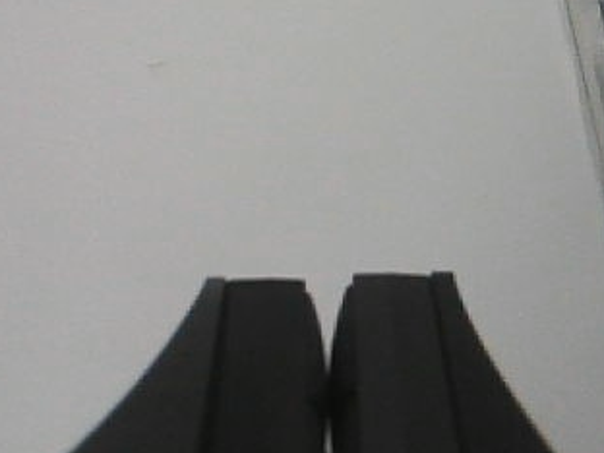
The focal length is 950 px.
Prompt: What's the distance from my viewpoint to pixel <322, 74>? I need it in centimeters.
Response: Approx. 76.9 cm

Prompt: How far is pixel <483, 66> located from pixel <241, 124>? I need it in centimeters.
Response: Approx. 24.1 cm

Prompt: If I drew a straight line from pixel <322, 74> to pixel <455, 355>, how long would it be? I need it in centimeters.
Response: Approx. 67.9 cm

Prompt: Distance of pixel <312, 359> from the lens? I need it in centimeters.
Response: Approx. 10.5 cm

